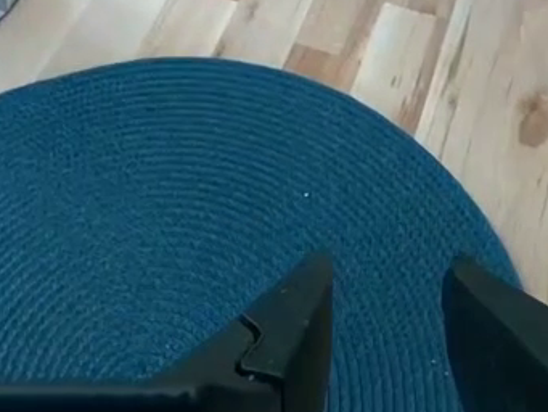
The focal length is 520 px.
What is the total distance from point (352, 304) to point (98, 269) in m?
0.131

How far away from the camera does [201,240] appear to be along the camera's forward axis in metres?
0.282

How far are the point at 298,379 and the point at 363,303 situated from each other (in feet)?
0.658

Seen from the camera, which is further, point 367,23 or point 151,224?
point 367,23

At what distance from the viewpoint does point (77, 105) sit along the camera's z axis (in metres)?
0.320

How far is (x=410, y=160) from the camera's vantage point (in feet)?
0.936

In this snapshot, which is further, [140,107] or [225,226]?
[140,107]

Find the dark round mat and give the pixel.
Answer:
(155, 219)

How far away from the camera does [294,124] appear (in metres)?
0.301

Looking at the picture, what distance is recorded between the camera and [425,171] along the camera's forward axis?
0.282 m

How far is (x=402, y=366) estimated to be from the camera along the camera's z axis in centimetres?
24.7

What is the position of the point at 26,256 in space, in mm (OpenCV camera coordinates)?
(-125, 26, 288)

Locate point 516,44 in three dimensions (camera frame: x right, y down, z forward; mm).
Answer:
(154, -103, 310)

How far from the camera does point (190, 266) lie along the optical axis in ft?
0.909

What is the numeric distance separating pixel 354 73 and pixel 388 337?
15.7cm

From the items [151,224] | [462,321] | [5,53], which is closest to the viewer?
[462,321]

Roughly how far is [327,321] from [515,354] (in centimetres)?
3.2

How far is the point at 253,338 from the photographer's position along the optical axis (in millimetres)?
70
